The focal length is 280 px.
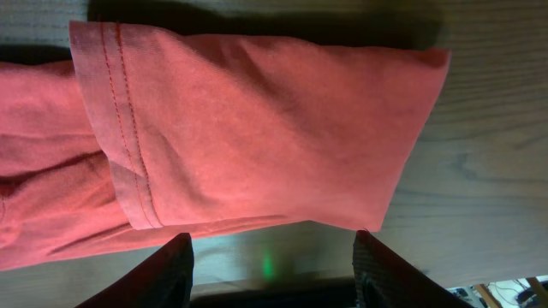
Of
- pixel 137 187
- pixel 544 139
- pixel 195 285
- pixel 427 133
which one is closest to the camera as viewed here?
pixel 137 187

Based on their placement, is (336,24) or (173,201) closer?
(336,24)

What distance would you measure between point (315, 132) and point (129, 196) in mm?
115

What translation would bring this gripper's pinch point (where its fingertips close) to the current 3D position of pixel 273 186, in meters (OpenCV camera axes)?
(0.002, -0.014, 0.080)

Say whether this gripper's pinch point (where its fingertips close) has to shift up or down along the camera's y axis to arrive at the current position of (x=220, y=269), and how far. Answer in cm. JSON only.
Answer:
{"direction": "down", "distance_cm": 8.5}

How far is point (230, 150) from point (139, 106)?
0.05 metres

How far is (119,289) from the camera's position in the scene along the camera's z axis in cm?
6.1

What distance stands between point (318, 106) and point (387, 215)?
17.0 cm

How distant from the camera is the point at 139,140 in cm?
14.6

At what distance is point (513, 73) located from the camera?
0.19 meters

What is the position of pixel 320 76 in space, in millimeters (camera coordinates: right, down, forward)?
(25, -38, 139)

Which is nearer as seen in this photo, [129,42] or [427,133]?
[129,42]

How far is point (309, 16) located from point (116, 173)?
13.6 cm

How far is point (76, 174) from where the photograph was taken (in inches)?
6.46

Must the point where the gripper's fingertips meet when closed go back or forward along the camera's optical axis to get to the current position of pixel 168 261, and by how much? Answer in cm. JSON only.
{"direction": "back", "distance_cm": 2.0}

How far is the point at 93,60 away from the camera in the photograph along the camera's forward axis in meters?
0.12

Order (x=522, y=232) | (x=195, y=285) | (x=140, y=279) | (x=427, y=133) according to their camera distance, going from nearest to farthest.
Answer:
(x=140, y=279)
(x=427, y=133)
(x=195, y=285)
(x=522, y=232)

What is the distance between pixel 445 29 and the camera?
0.16 metres

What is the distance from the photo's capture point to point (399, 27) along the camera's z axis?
0.15 meters

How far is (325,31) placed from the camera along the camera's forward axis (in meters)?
0.15

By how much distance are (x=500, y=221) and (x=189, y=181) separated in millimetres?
340

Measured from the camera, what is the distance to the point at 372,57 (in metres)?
0.14

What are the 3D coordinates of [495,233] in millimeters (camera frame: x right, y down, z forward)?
(262, 94, 321)

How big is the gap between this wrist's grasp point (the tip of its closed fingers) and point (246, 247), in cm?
18.0

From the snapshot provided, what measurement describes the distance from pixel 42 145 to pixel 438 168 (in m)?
0.28

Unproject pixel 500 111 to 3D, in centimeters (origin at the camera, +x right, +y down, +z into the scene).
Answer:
(17.1, -3.1, 20.5)

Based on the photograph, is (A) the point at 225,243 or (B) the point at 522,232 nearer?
(A) the point at 225,243
